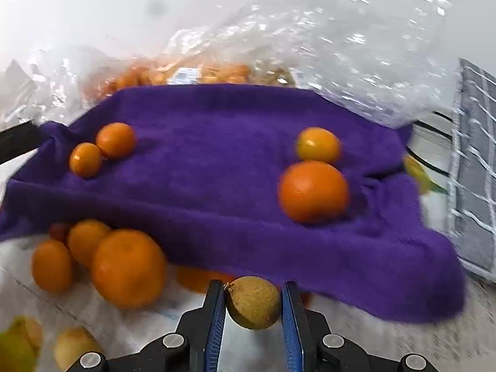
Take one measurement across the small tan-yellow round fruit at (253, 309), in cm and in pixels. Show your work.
Physical span ≈ 2.2 cm
Opposite edges: (253, 276), (253, 329)
Span in pixels = 329 − 276 = 53 px
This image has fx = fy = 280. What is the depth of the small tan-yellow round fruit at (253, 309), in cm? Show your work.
Depth = focal length × physical span ÷ span in pixels = 280 × 2.2 ÷ 53 = 11.6 cm
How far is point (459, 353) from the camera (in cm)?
10.7
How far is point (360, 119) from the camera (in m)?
0.229
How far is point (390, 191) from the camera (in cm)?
17.4
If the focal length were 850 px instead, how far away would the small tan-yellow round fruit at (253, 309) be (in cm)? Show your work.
Depth = focal length × physical span ÷ span in pixels = 850 × 2.2 ÷ 53 = 35.3 cm
